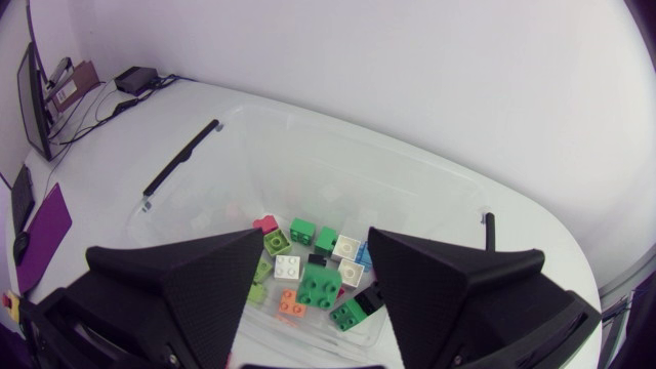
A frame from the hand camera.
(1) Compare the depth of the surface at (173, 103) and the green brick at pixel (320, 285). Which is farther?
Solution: the surface at (173, 103)
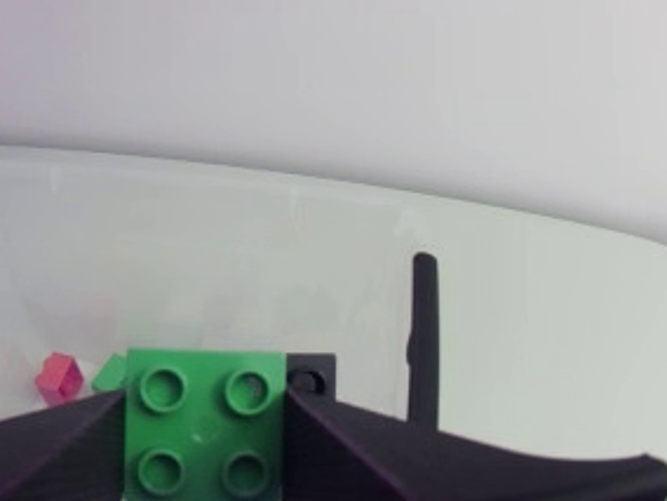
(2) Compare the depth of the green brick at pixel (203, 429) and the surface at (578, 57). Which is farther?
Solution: the surface at (578, 57)
